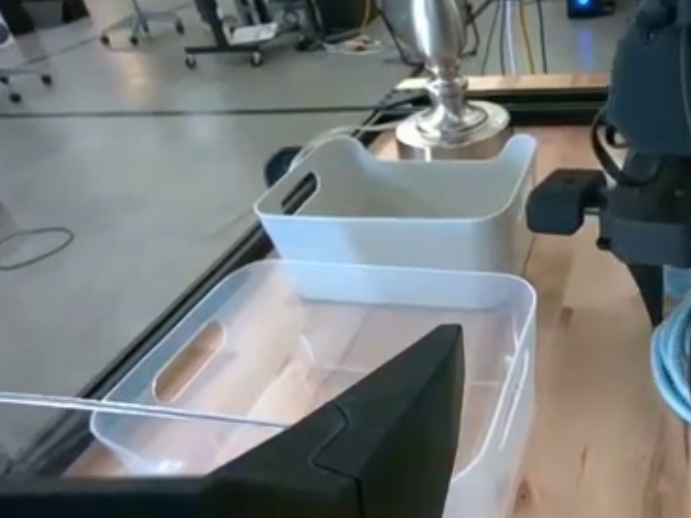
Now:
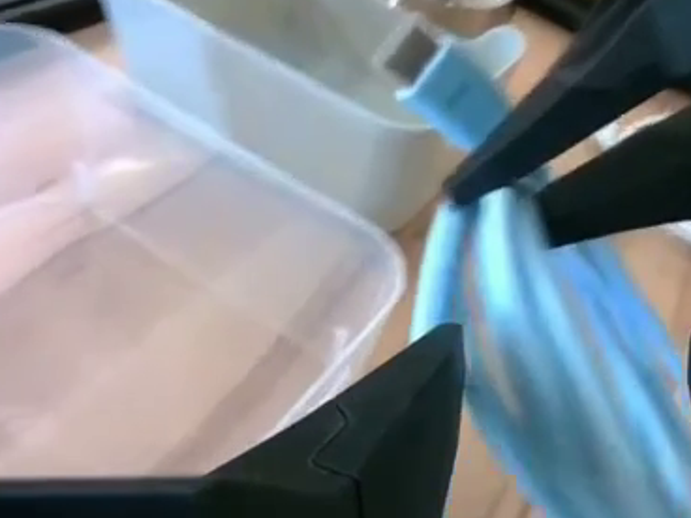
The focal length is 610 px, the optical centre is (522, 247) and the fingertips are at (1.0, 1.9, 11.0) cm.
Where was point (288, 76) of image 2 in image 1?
[405, 217]
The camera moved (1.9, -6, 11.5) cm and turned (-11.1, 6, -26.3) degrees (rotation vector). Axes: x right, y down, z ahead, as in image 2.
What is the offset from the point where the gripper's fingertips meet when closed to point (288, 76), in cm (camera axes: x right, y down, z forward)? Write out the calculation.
In image 1: (405, 217)
Lens distortion: small
With the camera's turn undone = (405, 217) rotated by (11.1, -6, 26.3) degrees = (389, 30)
Shift in x = 389 - 288 = 101 px
Pixels from centre = 389 - 522 = -133 px
Depth = (focal length * move right - pixels from centre * move ahead) / shift = (610 * 1.9 - (-133) * 11.5) / 101 = (1159 - (-1529.5)) / 101 = 2688.5 / 101 = 26.6 cm
Right of the camera = (x - centre x) * depth / focal length = (288 - 522) * 26.6 / 610 = -10.2 cm
Down from the camera = (y - centre y) * depth / focal length = (76 - 247) * 26.6 / 610 = -7.5 cm
From the fingertips = (right, down, depth) - fingertips = (-10.2, -7.5, 26.6) - (1.0, 1.9, 11.0) = (-11.2, -9.4, 15.6) cm
If I closed now, would that point be between the fingertips? no
